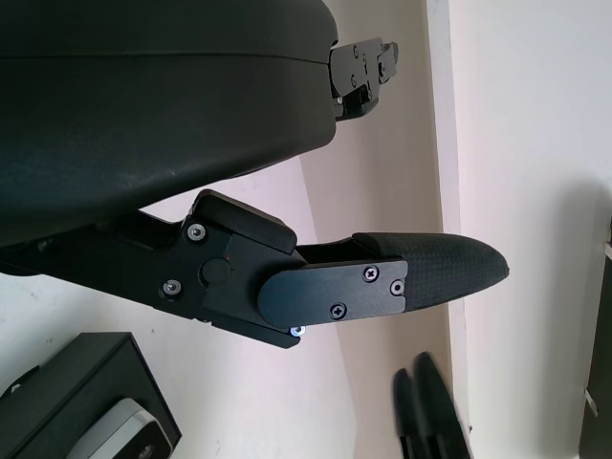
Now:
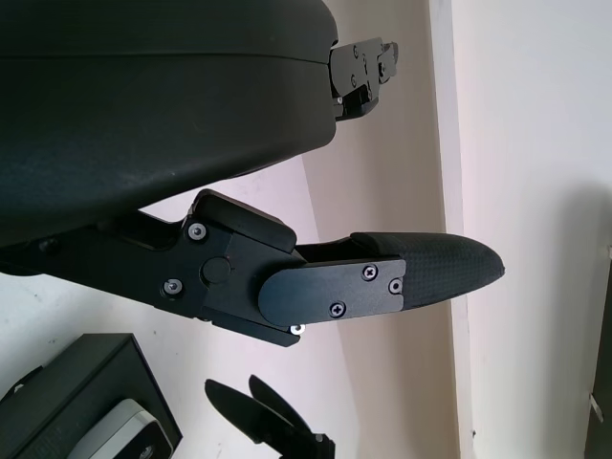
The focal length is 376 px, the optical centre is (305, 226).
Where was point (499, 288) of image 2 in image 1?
[499, 288]
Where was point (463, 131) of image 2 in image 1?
[460, 129]
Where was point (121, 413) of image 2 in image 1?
[120, 413]
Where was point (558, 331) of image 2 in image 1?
[555, 328]
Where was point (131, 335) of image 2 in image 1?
[129, 333]
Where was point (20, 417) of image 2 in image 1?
[17, 417]
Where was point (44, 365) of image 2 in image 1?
[41, 365]
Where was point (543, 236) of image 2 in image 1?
[540, 234]
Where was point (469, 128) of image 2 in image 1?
[467, 126]
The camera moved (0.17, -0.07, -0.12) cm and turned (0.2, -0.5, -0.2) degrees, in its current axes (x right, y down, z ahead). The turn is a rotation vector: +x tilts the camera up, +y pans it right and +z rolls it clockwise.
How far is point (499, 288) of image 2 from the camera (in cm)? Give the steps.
In image 1: (499, 288)
Lens distortion: small
With the camera's turn undone = (499, 288) rotated by (-0.2, 0.5, 0.2) degrees = (503, 290)
Disparity in x = 503 - 499 = 4 px, too small to triangulate
Depth ≈ 72.2 cm
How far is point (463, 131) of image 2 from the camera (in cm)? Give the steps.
In image 1: (460, 129)
Lens distortion: small
With the camera's turn undone = (460, 129) rotated by (-0.2, 0.5, 0.2) degrees = (464, 131)
Disparity in x = 464 - 463 = 1 px, too small to triangulate
Depth ≈ 61.2 cm
